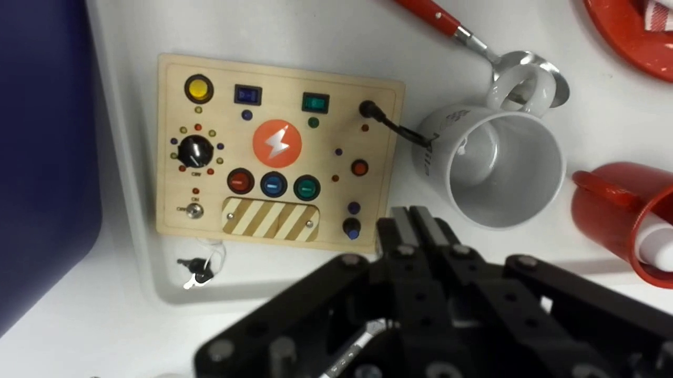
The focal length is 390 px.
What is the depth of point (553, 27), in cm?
31.9
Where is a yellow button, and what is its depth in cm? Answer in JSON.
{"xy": [199, 88], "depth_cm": 30.0}
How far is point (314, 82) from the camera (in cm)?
30.3
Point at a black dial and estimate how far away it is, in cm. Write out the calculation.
Position in the image: (195, 150)
Opposite edges: (193, 167), (197, 135)
Span in pixels = sqrt((197 - 193)^2 + (167 - 135)^2) = 32 px
Real span ≈ 2.6 cm
Distance = focal length * real span / span in pixels = 390 * 2.6 / 32 = 31.7 cm
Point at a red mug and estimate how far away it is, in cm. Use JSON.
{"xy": [610, 205], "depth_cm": 30.6}
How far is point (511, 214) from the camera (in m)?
0.28
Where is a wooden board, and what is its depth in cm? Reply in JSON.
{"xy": [284, 107], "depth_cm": 30.8}
